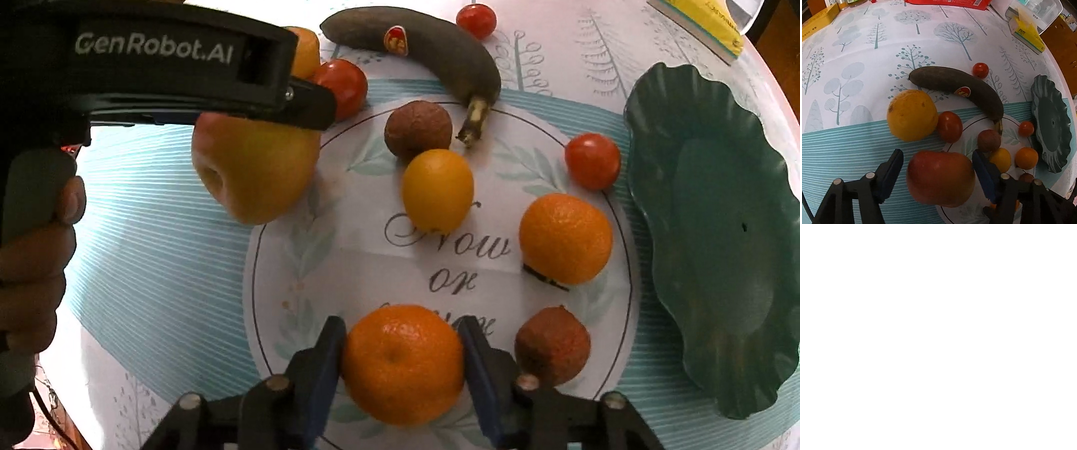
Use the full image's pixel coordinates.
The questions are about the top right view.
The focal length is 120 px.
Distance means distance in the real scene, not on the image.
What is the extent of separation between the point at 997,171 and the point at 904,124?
88 millimetres

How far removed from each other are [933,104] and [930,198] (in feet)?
0.289

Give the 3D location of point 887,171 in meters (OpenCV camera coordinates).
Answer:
(-0.038, 0.043, 0.077)

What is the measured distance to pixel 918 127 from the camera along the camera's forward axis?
111mm

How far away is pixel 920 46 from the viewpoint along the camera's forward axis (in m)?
0.193

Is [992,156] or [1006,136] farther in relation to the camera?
[1006,136]

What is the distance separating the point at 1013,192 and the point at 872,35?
0.303 m

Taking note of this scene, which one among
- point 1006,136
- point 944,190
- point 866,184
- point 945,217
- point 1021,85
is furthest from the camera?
point 1021,85

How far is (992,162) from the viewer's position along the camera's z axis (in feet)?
0.463

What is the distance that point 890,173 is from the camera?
0.255 feet

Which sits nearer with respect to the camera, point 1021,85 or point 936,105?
point 936,105

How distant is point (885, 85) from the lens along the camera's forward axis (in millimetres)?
160

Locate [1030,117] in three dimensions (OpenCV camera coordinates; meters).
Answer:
(0.186, 0.009, 0.200)

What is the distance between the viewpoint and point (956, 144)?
0.509 ft

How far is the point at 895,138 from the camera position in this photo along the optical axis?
0.142m

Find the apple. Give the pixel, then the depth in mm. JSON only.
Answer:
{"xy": [940, 178], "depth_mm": 83}

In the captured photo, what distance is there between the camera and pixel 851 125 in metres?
0.134

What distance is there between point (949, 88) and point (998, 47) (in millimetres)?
200
